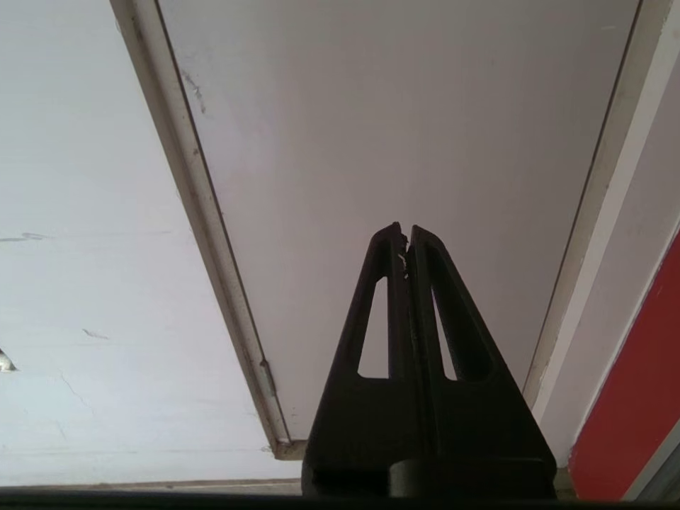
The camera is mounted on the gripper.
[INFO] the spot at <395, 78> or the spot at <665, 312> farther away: spot at <665, 312>
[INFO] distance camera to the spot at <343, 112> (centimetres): 54.1
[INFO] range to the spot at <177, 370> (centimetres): 82.4
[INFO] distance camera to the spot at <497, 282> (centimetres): 67.2
